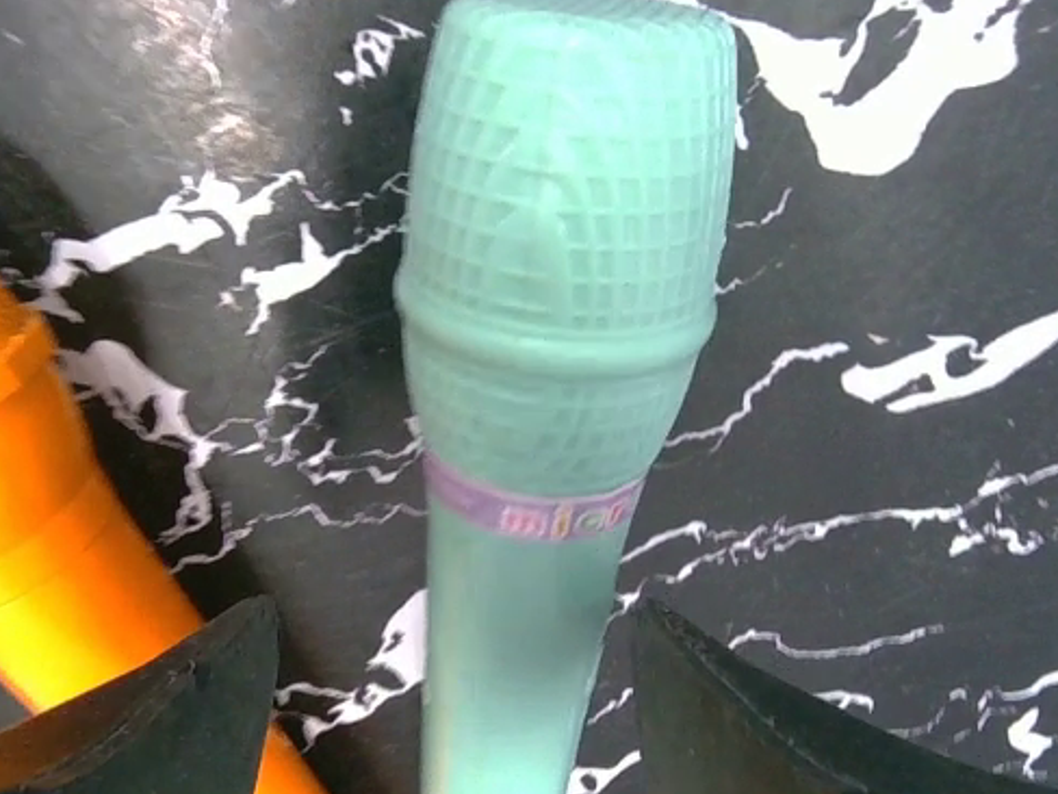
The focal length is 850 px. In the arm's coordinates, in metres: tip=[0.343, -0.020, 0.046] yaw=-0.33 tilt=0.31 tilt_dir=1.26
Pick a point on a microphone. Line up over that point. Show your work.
Microphone: at (571, 165)
Spot straight below the gripper: (450, 618)
Error right in the image ≈ 0.014 m
Error up in the image ≈ 0.077 m
Image right, in the arm's axes = (cos(yaw), sin(yaw)) = (cos(-0.33), sin(-0.33)) = (0.946, -0.324)
Image up, in the arm's axes = (-sin(yaw), cos(yaw)) = (0.324, 0.946)
Move = error right * image right + error up * image up = 0.014 * (0.946, -0.324) + 0.077 * (0.324, 0.946) = (0.038, 0.068) m
Goal = tip + move = (0.343, -0.020) + (0.038, 0.068) = (0.381, 0.048) m
Distance to move = sqrt(0.038^2 + 0.068^2) = 0.078 m
Lined up to begin with (within 0.02 m)? 0.078 >= 0.02, so no
